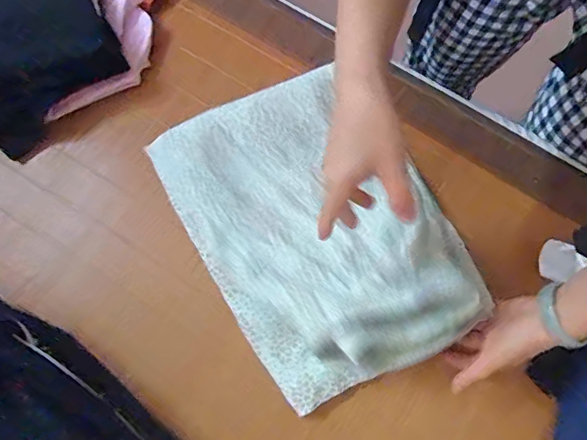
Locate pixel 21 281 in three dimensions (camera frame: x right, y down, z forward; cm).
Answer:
(-31.1, 7.1, 55.4)

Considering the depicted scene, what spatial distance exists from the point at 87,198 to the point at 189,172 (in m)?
0.134

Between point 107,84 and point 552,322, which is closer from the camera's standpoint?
point 552,322

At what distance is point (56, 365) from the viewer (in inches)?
20.24

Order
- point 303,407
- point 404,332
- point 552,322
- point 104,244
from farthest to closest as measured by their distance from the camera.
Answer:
point 104,244 → point 303,407 → point 404,332 → point 552,322

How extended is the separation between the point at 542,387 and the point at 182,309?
40.9 centimetres

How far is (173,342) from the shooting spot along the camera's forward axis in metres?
0.549

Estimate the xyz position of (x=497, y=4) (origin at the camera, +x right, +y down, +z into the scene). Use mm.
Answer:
(230, -243, 546)

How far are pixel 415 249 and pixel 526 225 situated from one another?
143 millimetres

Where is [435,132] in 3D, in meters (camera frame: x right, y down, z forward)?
(0.172, -0.106, 0.585)

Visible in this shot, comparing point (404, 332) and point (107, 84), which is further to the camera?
point (107, 84)

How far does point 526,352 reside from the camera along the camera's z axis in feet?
1.426

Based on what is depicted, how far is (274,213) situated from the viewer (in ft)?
1.800

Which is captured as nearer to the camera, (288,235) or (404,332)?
(404,332)

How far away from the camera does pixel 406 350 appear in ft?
1.501

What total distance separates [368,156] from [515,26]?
0.357 meters

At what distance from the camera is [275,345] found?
1.726 ft

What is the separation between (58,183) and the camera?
0.589m

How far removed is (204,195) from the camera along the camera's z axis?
54.6 centimetres

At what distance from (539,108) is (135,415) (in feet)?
1.921

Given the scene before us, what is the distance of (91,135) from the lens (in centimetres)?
60.2

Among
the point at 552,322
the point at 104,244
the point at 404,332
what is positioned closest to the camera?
the point at 552,322

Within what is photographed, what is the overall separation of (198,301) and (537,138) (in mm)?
460
